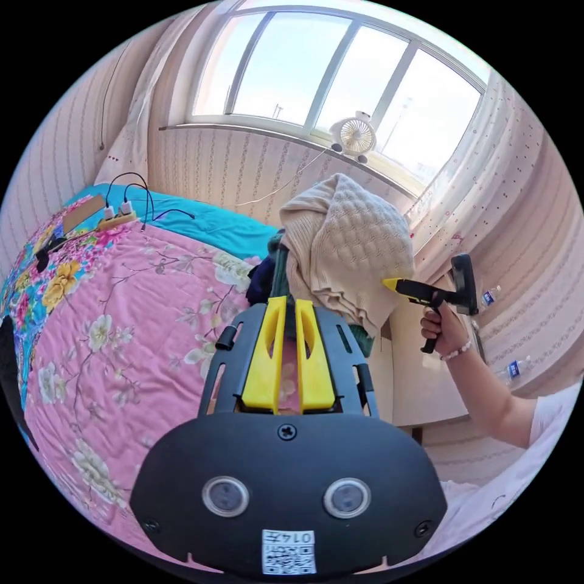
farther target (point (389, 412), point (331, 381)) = Point (389, 412)
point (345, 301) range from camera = 30.8 centimetres
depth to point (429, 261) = 96.3 centimetres
